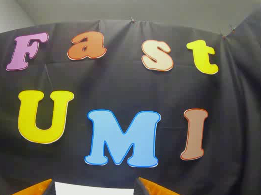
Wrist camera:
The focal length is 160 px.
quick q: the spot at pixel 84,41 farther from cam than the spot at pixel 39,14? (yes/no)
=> No
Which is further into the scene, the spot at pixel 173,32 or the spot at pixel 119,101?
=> The spot at pixel 173,32
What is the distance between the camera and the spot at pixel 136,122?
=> 73.7 centimeters
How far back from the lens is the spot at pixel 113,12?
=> 204.9 centimeters
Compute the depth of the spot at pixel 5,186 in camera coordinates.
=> 55.5 centimeters
